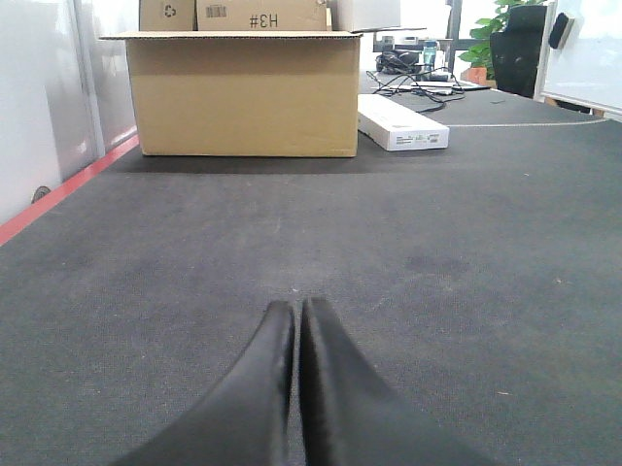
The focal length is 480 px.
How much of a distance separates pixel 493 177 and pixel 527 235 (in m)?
0.27

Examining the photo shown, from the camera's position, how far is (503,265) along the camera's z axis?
1.790ft

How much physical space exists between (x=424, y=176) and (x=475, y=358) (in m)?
0.53

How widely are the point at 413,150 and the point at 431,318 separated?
0.66 meters

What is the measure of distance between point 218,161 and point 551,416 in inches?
30.49

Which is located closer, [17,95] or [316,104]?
[17,95]

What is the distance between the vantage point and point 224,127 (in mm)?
982

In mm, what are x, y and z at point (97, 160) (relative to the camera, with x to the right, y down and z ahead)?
(-440, -110, 1030)

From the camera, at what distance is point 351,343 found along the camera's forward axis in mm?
95

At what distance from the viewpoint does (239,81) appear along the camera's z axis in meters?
0.94

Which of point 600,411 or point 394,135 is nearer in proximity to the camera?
point 600,411

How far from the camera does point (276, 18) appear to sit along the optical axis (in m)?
0.94

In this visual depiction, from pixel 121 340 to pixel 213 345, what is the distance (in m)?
0.08

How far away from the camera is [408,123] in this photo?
1110mm

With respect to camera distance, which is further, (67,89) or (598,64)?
(598,64)

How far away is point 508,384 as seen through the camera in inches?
14.35

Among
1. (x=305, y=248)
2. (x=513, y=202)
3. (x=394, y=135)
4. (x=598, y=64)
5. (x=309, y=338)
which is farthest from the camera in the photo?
(x=598, y=64)

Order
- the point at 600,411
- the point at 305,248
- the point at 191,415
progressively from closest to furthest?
the point at 191,415 < the point at 600,411 < the point at 305,248

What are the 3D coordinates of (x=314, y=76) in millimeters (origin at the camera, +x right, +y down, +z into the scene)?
(22, -265, 936)

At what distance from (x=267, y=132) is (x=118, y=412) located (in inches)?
28.20

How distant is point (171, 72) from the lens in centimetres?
94.0

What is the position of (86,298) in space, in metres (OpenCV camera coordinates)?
(-0.218, 0.087, 0.483)

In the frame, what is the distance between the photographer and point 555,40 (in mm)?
1649
